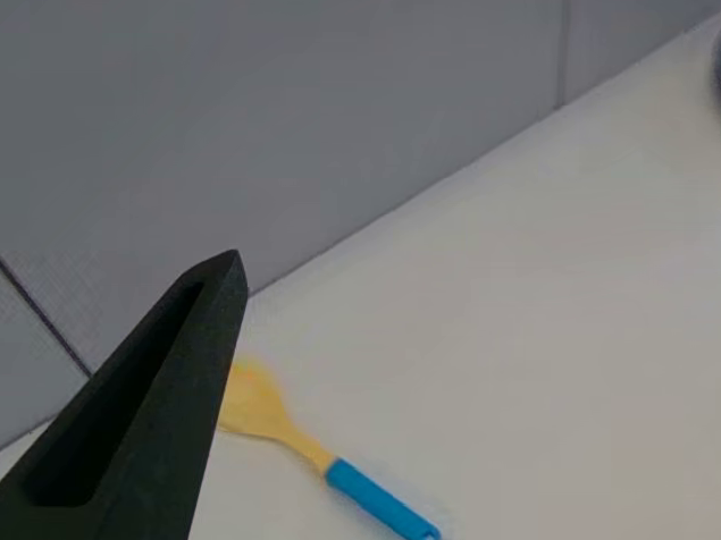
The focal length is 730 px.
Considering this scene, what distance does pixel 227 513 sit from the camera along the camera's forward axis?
41.5 centimetres

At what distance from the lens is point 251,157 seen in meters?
0.451

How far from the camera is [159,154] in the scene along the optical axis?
41.5 centimetres

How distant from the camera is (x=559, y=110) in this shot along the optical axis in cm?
60.2

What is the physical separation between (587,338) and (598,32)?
0.274 metres

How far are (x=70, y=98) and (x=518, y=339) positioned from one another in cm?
28.0

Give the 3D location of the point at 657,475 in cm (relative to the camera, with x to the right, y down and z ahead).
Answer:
(16.5, 11.5, 38.3)

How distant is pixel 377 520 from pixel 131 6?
283mm

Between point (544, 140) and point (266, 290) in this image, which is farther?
point (544, 140)

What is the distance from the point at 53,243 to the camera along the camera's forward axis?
40.9 cm

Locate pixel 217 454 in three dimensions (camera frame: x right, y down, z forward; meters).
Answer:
(-0.082, 0.108, 0.441)

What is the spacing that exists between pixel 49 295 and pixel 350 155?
0.198 metres

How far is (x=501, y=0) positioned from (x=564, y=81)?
4.75 inches

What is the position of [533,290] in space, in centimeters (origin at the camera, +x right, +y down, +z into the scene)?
(11.7, 1.4, 48.3)

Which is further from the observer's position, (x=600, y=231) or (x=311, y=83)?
(x=600, y=231)

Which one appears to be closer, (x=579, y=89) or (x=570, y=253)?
(x=570, y=253)

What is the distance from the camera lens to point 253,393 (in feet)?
1.514

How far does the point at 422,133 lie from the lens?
0.526 metres

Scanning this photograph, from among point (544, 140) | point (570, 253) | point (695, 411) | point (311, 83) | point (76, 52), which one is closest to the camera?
point (76, 52)

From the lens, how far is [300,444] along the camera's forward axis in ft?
1.421

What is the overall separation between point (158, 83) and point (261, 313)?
0.565 feet

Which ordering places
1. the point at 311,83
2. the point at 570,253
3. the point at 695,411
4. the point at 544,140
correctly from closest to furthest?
the point at 695,411, the point at 311,83, the point at 570,253, the point at 544,140

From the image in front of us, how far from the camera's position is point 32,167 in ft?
1.247
